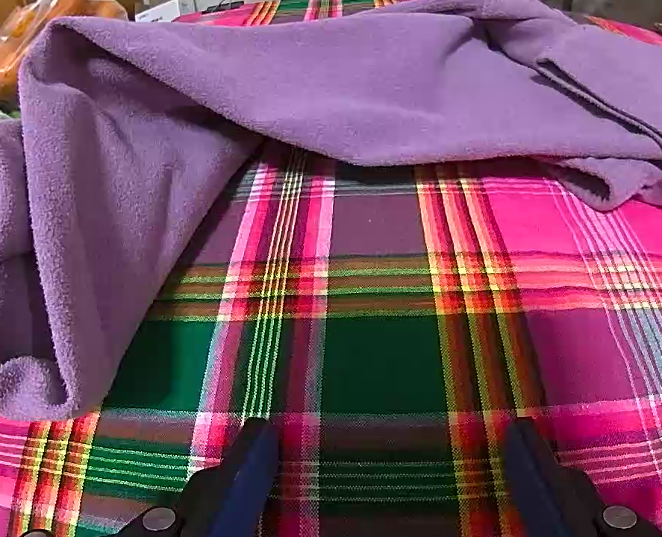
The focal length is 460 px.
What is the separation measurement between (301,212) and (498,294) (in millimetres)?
88

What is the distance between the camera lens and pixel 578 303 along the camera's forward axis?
14.6 cm

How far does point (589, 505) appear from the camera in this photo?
0.227 ft

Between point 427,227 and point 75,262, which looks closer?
point 75,262

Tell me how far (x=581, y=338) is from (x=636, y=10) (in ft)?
5.97

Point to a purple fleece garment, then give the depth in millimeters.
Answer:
(278, 93), 182 millimeters

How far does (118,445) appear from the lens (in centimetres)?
12.8

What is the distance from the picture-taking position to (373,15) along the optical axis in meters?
0.21

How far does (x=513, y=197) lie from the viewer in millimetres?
191

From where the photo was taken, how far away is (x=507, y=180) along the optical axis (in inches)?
7.87

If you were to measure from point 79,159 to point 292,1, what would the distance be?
488 mm

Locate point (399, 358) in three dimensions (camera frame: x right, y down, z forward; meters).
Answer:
(0.021, 0.028, 0.140)

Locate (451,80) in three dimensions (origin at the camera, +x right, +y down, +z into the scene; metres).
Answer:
(0.060, -0.100, 0.223)

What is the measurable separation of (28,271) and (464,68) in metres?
0.23

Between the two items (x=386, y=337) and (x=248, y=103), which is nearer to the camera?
(x=386, y=337)

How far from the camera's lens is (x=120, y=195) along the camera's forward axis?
14.2 centimetres

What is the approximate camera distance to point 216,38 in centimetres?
17.0

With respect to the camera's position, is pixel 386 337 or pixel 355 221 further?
pixel 355 221
